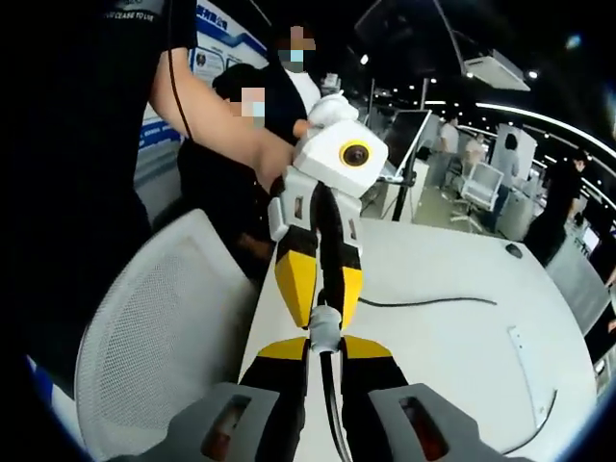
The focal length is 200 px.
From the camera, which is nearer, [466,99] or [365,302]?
[365,302]

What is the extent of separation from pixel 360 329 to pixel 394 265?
0.677 ft

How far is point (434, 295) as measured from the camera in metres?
0.39

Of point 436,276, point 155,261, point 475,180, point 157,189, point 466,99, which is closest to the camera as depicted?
point 155,261

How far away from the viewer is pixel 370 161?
0.528ft

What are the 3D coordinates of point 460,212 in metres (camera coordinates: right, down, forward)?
(2.383, -0.456, 2.772)

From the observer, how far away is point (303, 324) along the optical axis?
0.12m

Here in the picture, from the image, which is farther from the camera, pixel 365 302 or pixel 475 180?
pixel 475 180

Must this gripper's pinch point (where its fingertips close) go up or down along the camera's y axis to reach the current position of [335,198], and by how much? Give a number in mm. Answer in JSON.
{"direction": "up", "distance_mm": 98}

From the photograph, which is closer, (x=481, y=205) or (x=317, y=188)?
(x=317, y=188)

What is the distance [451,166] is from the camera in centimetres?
321.4

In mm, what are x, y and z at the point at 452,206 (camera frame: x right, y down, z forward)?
(2360, -578, 2959)

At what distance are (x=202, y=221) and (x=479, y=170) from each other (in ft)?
9.22

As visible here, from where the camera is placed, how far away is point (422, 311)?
35.6cm

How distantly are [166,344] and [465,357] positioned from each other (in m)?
0.50

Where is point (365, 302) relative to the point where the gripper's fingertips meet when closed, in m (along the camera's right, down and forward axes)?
(0.087, 0.059, 0.244)

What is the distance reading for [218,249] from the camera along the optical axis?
356 millimetres

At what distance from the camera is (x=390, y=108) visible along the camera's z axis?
384.5cm

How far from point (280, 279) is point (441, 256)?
54.1cm

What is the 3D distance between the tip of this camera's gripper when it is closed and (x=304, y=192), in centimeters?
10.7

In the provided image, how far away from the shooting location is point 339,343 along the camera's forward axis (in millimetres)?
105

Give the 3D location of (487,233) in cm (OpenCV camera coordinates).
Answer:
(256.7, -9.3, 228.8)

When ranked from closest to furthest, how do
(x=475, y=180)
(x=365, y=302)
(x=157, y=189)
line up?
(x=365, y=302), (x=157, y=189), (x=475, y=180)

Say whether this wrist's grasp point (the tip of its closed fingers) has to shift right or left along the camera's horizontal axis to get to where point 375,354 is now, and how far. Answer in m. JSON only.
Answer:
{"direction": "right", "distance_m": 0.023}

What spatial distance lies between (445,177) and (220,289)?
14.211ft

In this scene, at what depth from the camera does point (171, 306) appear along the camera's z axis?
0.24m

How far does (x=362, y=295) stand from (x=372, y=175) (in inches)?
10.81
